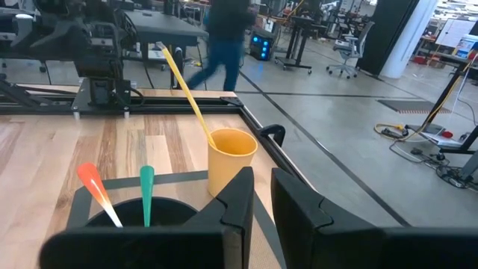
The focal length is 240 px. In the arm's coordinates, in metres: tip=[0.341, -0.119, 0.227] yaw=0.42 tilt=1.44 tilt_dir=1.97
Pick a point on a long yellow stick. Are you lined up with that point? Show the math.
Long yellow stick: pixel (187, 89)
Where the gripper would land if it went straight down: below the picture
Offset right in the picture: about -0.073 m
Offset up in the picture: about 0.221 m
Picture right, in the arm's axes = (cos(yaw), sin(yaw)) = (cos(0.42), sin(0.42)) = (0.913, 0.408)
Picture up, in the arm's axes = (-sin(yaw), cos(yaw)) = (-0.408, 0.913)
Move = offset right * picture right + offset up * picture up = -0.073 * (0.913, 0.408) + 0.221 * (-0.408, 0.913) = (-0.157, 0.172) m
New position = tip + move = (0.341, -0.119) + (-0.157, 0.172) = (0.184, 0.053) m
Length of the move = sqrt((-0.157)^2 + 0.172^2) = 0.233 m
Lined up (within 0.02 m)? 0.233 >= 0.02, so no
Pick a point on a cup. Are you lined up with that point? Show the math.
Cup: pixel (232, 161)
Where the gripper would land if it went straight down: below the picture
Offset right in the picture: about 0.004 m
Offset up in the picture: about 0.212 m
Picture right, in the arm's axes = (cos(yaw), sin(yaw)) = (cos(0.42), sin(0.42)) = (0.913, 0.408)
Picture up, in the arm's axes = (-sin(yaw), cos(yaw)) = (-0.408, 0.913)
Move = offset right * picture right + offset up * picture up = 0.004 * (0.913, 0.408) + 0.212 * (-0.408, 0.913) = (-0.083, 0.195) m
New position = tip + move = (0.341, -0.119) + (-0.083, 0.195) = (0.258, 0.076) m
Length of the move = sqrt((-0.083)^2 + 0.195^2) = 0.212 m
Lined up (within 0.02 m)? 0.212 >= 0.02, so no
